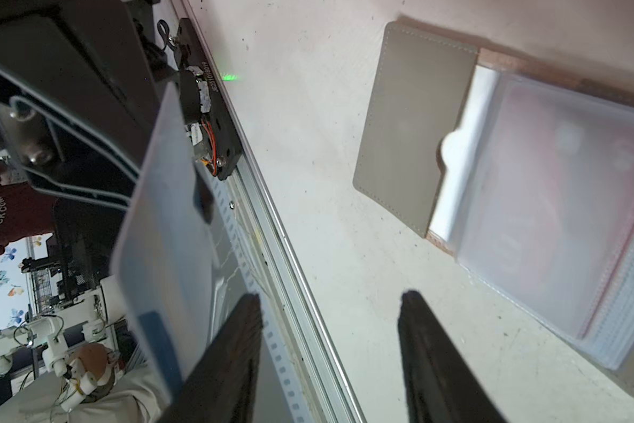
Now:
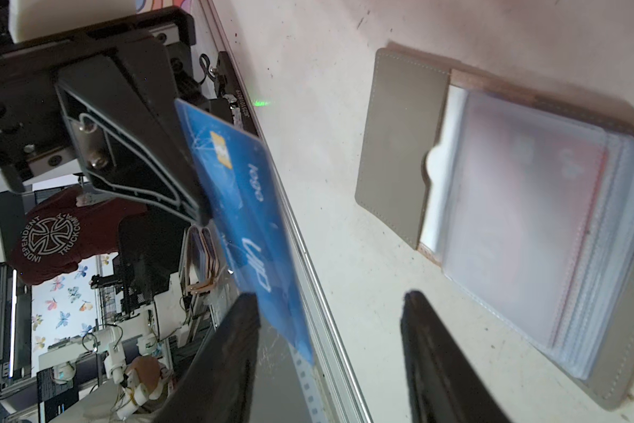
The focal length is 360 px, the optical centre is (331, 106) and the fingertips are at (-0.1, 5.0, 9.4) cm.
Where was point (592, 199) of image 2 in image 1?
out of view
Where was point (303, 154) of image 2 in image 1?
[285, 133]
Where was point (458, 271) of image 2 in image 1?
[475, 260]
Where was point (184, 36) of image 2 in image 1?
out of view
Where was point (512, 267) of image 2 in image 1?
[542, 258]
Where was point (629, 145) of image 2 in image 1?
out of view
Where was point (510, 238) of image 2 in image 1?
[542, 229]
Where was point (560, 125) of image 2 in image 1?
[616, 112]
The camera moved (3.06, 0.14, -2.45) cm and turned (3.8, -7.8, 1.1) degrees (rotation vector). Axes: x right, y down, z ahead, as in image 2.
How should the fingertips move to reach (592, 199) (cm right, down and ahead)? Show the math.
Same point in image 1: out of view, so can't triangulate
Estimated depth: about 13.2 cm
Right of the camera: about 9.6 cm
Down from the camera: about 3.2 cm
From the fingertips = (right, down, depth) - fingertips = (9.6, 3.2, 13.2) - (-0.1, 5.0, 9.4) = (9.7, -1.8, 3.8) cm
Between the fingers? no
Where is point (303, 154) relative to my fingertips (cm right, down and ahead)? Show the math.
Same point in image 1: (285, 133)
Lens distortion: small
With the camera's turn undone = (285, 133) rotated by (-3.8, 7.8, -1.1) degrees = (335, 157)
Shift in x = 335 - 303 = 32 px
Pixels from centre = 335 - 331 = 4 px
Depth = (focal length * move right - pixels from centre * move ahead) / shift = (360 * 3.06 - 4 * (-2.45)) / 32 = (1101.6 - (-9.8)) / 32 = 1111.4 / 32 = 34.7 cm
Right of the camera: about -2.7 cm
Down from the camera: about 4.3 cm
From the fingertips = (right, down, depth) - fingertips = (-2.7, 4.3, 34.7) - (-0.1, 5.0, 9.4) = (-2.6, -0.7, 25.3) cm
Between the fingers? no
